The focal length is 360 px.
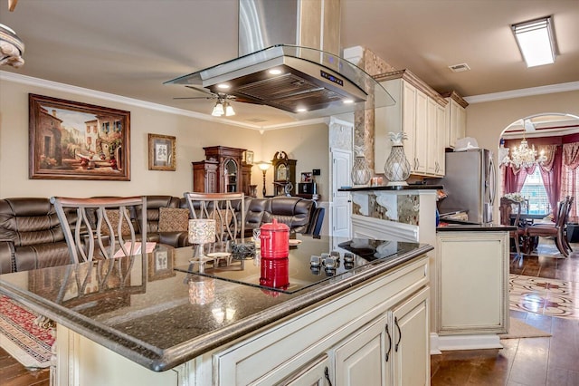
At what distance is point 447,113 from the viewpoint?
499cm

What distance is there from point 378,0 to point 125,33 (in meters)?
2.35

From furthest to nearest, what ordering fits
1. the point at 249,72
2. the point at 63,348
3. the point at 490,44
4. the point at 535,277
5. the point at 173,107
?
the point at 173,107 → the point at 535,277 → the point at 490,44 → the point at 249,72 → the point at 63,348

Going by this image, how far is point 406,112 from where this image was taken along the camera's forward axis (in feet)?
12.4

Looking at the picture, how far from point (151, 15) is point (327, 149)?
472 cm

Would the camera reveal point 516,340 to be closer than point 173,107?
Yes

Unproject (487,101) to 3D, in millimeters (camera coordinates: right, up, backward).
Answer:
(3047, 1416, -5574)

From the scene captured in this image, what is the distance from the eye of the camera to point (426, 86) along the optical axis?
415 cm

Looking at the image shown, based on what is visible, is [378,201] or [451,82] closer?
[378,201]

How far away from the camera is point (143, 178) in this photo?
6125 millimetres

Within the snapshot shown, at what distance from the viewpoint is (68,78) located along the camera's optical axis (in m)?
4.80

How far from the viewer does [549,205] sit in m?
9.28

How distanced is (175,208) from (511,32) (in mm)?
4891

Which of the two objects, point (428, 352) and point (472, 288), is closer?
point (428, 352)

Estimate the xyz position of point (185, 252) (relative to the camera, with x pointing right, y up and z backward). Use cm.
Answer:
(-49, -28, -171)

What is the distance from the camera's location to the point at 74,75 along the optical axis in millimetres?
4688

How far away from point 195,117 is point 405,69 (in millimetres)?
4228

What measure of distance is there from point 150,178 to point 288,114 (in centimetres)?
278

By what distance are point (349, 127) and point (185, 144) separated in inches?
127

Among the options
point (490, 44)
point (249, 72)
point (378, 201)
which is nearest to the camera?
point (249, 72)

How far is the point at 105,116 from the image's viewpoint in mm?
5551

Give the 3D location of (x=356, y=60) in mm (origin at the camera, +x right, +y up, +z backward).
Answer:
(698, 1372, -3742)

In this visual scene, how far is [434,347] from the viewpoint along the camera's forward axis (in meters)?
2.60
